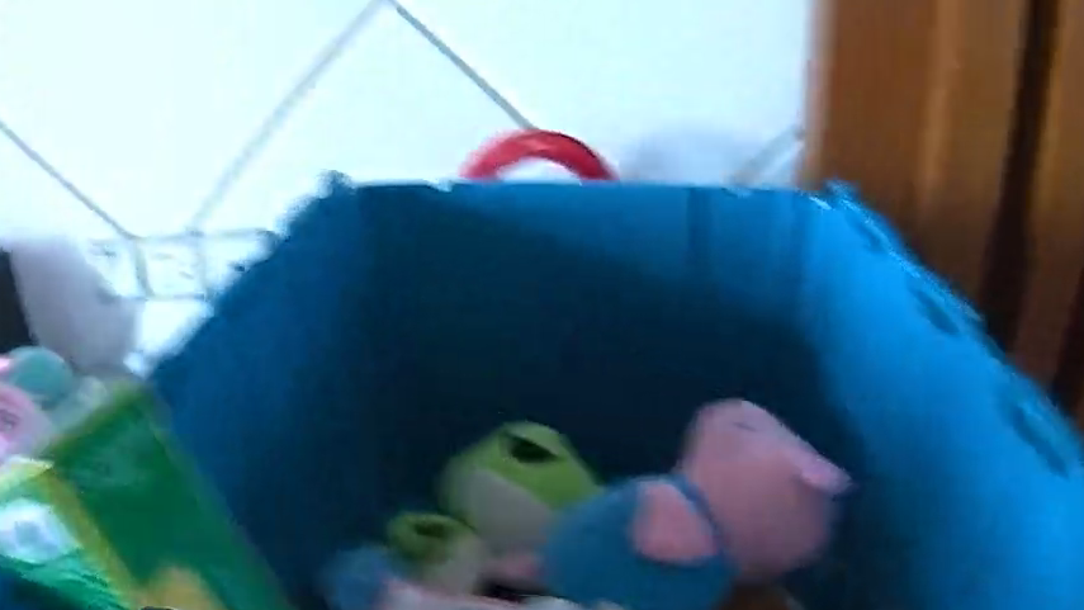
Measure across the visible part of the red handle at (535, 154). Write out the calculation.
True span ≈ 12.3 cm
Endpoints: (469, 154), (600, 154)
Span in the image = 600 - 469 = 131 px
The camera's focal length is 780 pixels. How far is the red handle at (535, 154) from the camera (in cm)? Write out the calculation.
Depth = focal length * true span / span in the image = 780 * 12.3 / 131 = 73.2 cm
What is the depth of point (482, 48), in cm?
76.1
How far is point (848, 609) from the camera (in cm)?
43.2
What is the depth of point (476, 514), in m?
0.496
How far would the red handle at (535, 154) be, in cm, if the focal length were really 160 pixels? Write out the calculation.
Depth = focal length * true span / span in the image = 160 * 12.3 / 131 = 15.0 cm
